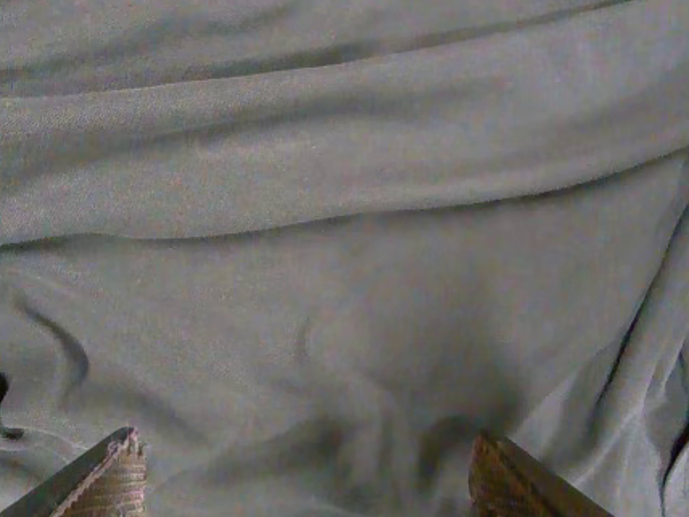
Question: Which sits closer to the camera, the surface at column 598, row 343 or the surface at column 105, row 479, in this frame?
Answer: the surface at column 105, row 479

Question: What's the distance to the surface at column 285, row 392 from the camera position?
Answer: 250 millimetres

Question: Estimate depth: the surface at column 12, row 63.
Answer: 207 millimetres

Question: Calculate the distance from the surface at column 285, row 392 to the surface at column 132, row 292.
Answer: 86 millimetres

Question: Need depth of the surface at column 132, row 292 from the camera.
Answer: 227 millimetres

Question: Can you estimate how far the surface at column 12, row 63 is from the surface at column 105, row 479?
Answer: 201 millimetres

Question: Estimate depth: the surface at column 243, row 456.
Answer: 245 millimetres

